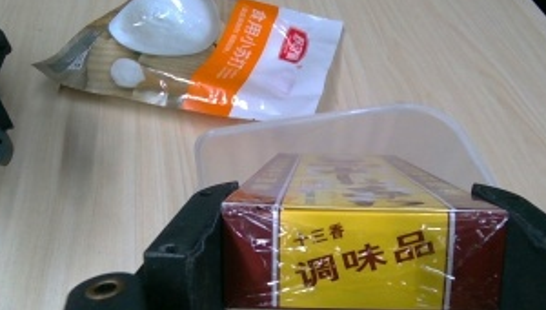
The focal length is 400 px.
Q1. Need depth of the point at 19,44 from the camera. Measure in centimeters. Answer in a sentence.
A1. Along the camera's viewing axis, the point at 19,44 is 35.5 cm out.

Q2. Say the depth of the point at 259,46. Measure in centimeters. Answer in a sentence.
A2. The point at 259,46 lies at roughly 34.5 cm from the camera.

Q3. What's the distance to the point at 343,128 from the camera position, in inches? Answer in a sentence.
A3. In camera coordinates, the point at 343,128 has a depth of 7.6 in.

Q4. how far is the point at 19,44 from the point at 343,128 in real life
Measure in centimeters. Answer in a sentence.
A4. Measured point to point, the point at 343,128 and the point at 19,44 are 30.2 cm apart.

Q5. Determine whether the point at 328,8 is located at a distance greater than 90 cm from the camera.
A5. no

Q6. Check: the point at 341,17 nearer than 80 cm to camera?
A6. yes

